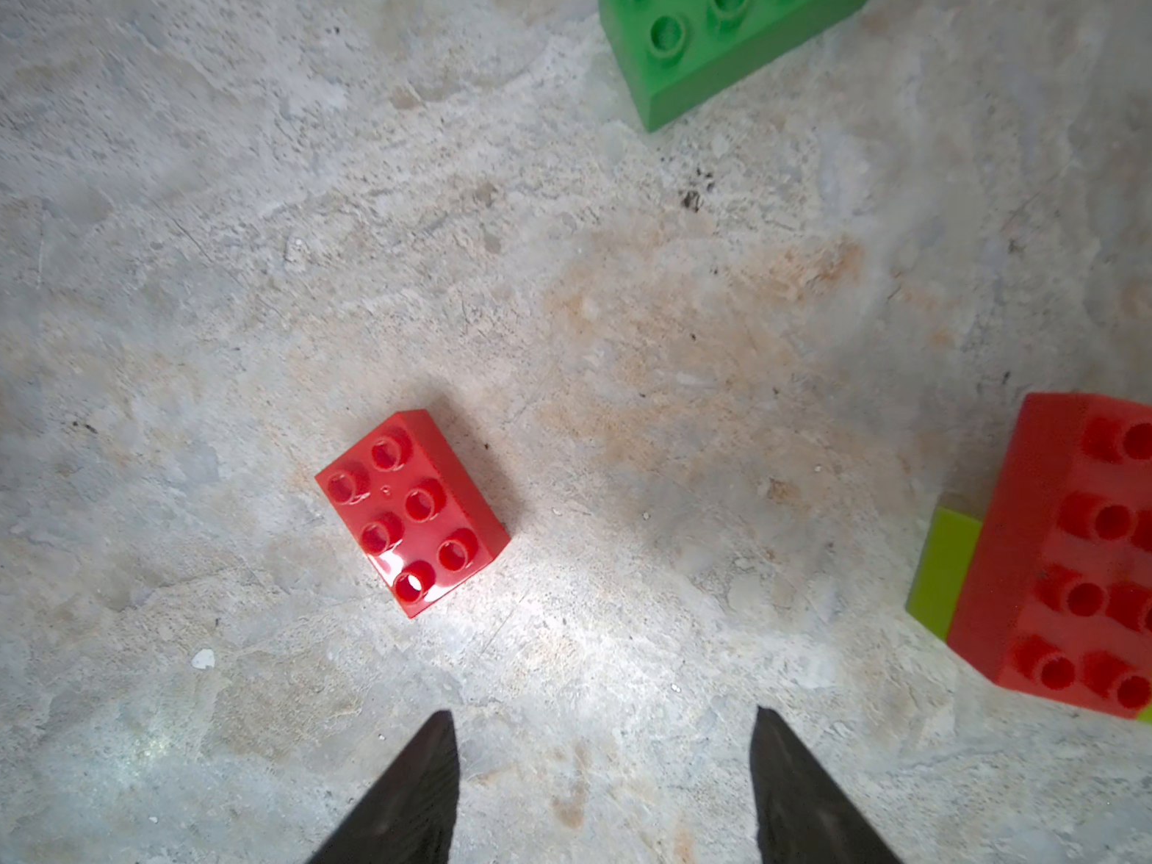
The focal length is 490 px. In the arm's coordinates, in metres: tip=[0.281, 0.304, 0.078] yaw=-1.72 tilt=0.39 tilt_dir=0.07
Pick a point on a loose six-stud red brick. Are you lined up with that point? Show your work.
Loose six-stud red brick: pixel (414, 513)
Where the gripper would land: (620, 598)
Gap right in the picture: about -0.057 m
Gap up in the picture: about 0.029 m
Picture right, in the arm's axes = (cos(yaw), sin(yaw)) = (cos(-1.72), sin(-1.72)) = (-0.149, -0.989)
Picture up, in the arm's axes = (-sin(yaw), cos(yaw)) = (0.989, -0.149)
Move = gap right * picture right + gap up * picture up = -0.057 * (-0.149, -0.989) + 0.029 * (0.989, -0.149) = (0.037, 0.052) m
New position = tip + move = (0.281, 0.304) + (0.037, 0.052) = (0.318, 0.356) m
Length of the move = sqrt(0.037^2 + 0.052^2) = 0.064 m
Lined up (within 0.02 m)? 0.064 >= 0.02, so no
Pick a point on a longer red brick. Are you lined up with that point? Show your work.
Longer red brick: pixel (1104, 549)
Where the gripper would land: (620, 598)
Gap right in the picture: about 0.108 m
Gap up in the picture: about 0.029 m
Picture right, in the arm's axes = (cos(yaw), sin(yaw)) = (cos(-1.72), sin(-1.72)) = (-0.149, -0.989)
Picture up, in the arm's axes = (-sin(yaw), cos(yaw)) = (0.989, -0.149)
Move = gap right * picture right + gap up * picture up = 0.108 * (-0.149, -0.989) + 0.029 * (0.989, -0.149) = (0.013, -0.111) m
New position = tip + move = (0.281, 0.304) + (0.013, -0.111) = (0.294, 0.193) m
Length of the move = sqrt(0.013^2 + (-0.111)^2) = 0.112 m
Lined up (within 0.02 m)? 0.112 >= 0.02, so no
